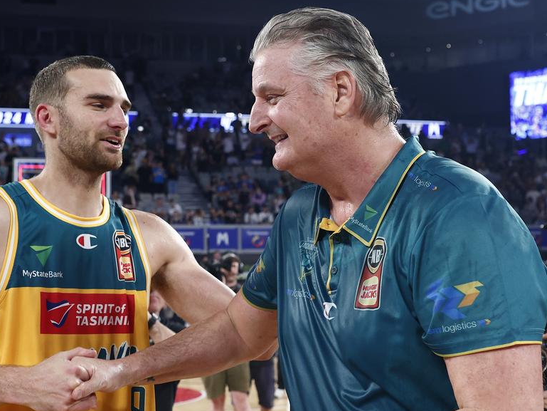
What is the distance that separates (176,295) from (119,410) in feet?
1.84

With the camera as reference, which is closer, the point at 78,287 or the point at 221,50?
the point at 78,287

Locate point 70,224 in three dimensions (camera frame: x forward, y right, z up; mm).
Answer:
(2895, -773, -74)

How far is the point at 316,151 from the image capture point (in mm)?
1905

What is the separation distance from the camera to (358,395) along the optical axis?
174 centimetres

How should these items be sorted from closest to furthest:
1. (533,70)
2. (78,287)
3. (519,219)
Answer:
(519,219)
(78,287)
(533,70)

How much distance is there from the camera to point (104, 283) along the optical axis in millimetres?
2883

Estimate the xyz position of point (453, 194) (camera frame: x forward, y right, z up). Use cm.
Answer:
(167, 40, 2)

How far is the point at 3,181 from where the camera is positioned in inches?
719

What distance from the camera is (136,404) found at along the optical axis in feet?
9.44

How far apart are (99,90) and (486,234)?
1.83 metres

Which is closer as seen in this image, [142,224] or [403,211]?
[403,211]

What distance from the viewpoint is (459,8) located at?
1156 inches

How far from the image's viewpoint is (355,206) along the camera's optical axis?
197 cm

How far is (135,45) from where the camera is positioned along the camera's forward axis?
92.1ft

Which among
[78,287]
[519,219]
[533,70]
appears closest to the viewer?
[519,219]

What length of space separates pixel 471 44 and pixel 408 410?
1246 inches

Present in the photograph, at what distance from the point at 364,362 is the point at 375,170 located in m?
0.49

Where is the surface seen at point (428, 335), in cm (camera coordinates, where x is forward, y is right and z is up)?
(159, 33, -27)

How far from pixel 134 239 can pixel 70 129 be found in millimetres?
504

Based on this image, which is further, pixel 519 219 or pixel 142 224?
pixel 142 224

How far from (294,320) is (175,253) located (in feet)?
4.31

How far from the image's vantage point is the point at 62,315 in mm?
2792
